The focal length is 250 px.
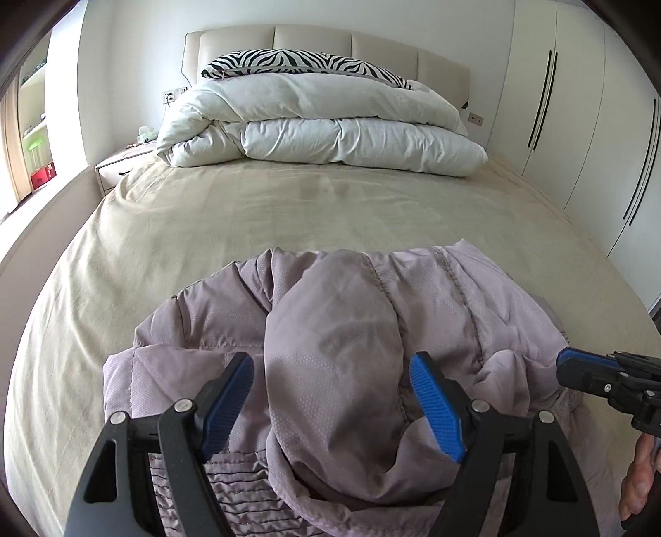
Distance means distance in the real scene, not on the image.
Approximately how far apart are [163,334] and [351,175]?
53.9cm

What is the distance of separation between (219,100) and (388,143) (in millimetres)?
472

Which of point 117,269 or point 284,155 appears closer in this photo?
point 117,269

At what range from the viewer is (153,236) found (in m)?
0.332

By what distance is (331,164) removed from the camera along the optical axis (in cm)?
63.4

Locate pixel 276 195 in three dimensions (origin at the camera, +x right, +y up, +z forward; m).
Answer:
(-0.106, 0.171, 0.459)

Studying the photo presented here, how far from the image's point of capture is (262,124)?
55.5 cm

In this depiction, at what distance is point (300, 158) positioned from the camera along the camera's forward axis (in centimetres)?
61.5

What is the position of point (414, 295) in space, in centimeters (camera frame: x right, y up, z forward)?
(6.5, -0.9, 19.1)

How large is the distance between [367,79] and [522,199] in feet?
2.262

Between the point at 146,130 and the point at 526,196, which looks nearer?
the point at 526,196

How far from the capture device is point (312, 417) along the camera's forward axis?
111mm

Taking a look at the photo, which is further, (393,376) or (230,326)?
(230,326)

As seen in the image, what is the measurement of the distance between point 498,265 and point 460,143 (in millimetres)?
477

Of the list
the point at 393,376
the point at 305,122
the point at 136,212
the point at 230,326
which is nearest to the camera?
the point at 393,376

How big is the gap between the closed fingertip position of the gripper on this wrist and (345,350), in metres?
0.009

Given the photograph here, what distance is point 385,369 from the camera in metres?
0.134

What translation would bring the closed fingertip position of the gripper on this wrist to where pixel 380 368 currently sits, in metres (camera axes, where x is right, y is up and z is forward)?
(0.027, -0.012, 0.002)

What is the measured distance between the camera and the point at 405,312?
178 mm

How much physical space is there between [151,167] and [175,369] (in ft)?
2.369

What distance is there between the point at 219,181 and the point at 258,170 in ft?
0.323

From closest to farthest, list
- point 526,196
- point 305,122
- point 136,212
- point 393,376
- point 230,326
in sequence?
point 393,376
point 230,326
point 136,212
point 305,122
point 526,196

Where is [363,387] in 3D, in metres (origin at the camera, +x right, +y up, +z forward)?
(0.016, -0.052, 0.120)

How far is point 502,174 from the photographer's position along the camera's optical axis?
93.1 centimetres

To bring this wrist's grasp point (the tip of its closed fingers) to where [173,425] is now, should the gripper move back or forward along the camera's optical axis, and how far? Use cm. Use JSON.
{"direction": "back", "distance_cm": 7.5}

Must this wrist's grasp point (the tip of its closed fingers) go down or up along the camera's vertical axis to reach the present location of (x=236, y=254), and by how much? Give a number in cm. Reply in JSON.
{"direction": "up", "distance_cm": 7.5}

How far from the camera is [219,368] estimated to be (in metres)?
0.172
